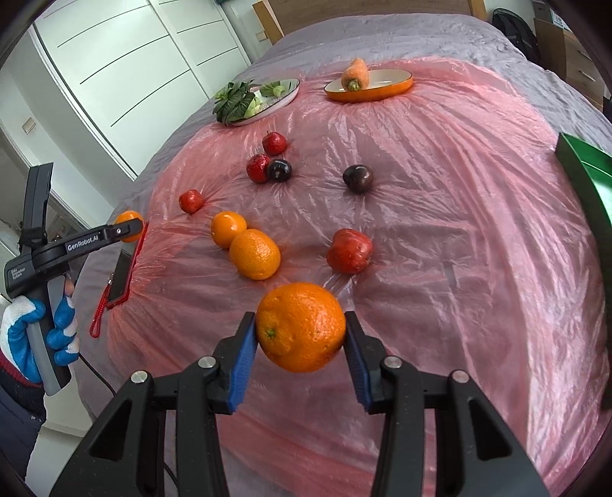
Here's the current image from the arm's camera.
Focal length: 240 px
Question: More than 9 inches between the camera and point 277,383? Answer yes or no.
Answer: No.

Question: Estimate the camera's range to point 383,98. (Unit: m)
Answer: Maybe 0.298 metres.

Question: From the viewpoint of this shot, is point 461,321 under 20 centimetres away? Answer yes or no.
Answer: Yes.

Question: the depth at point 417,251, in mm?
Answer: Looks like 150 millimetres.

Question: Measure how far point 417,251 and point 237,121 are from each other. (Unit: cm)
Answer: roughly 43.8 centimetres

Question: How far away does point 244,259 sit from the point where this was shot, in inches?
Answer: The camera is 7.2 inches from point 244,259.

